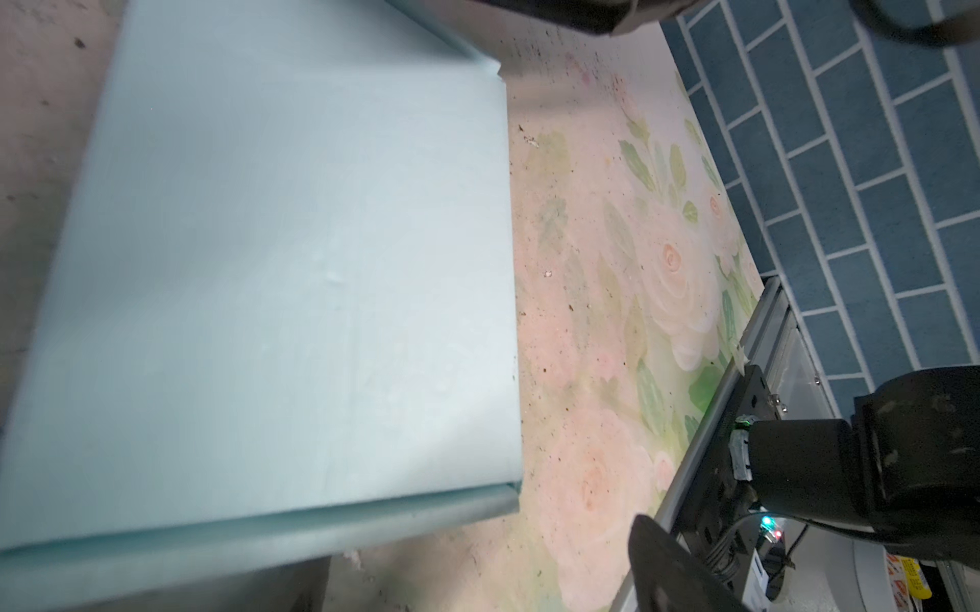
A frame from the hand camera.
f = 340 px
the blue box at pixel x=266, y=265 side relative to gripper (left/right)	left
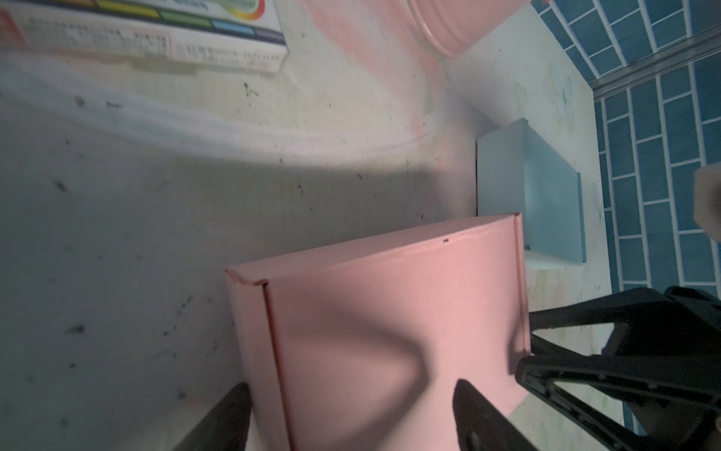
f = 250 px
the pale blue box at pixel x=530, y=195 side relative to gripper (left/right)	right
